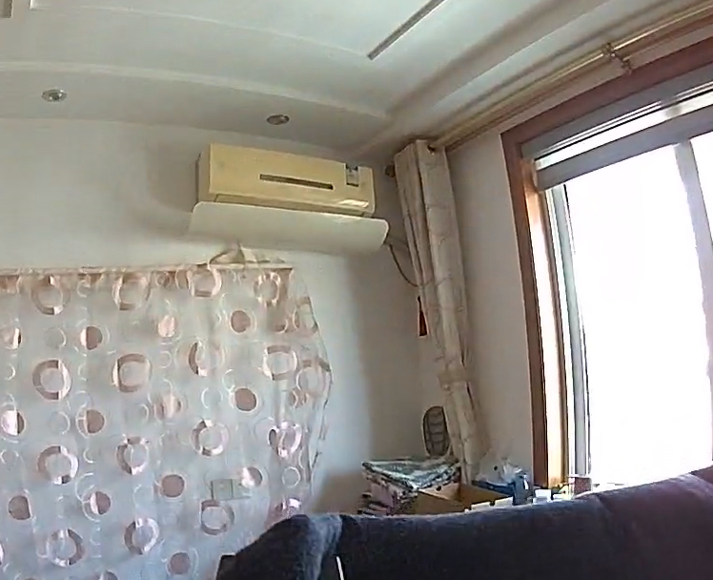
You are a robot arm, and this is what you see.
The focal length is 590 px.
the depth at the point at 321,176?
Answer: Maybe 262.5 centimeters.
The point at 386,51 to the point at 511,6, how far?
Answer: roughly 53.4 centimeters
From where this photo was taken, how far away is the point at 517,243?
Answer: The point at 517,243 sits about 240.2 centimeters away.
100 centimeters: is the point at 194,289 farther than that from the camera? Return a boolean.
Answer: true
